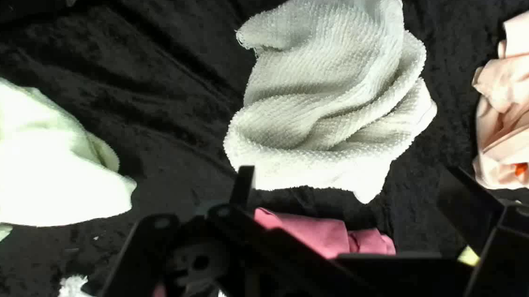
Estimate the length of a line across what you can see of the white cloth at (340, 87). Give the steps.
Actual span: about 17.9 cm
Endpoints: (249, 77), (430, 98)
Span in pixels = sqrt((430 - 249)^2 + (98 - 77)^2) = 182 px
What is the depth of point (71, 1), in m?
0.303
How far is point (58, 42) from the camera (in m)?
0.311
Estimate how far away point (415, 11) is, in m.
0.334
